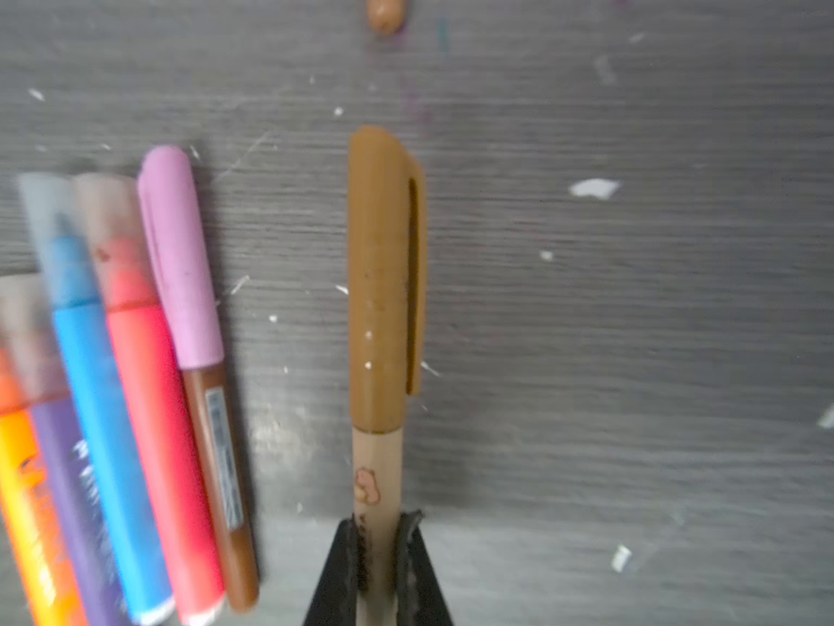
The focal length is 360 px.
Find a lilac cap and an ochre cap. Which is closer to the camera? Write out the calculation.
Lilac cap: at (173, 234), depth: about 10.1 cm
Ochre cap: at (386, 179), depth: about 7.1 cm
Compare the depths: 7.1 < 10.1
Closer to the camera: ochre cap
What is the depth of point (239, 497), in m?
0.116
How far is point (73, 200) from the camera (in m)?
0.104
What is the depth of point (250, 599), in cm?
12.0
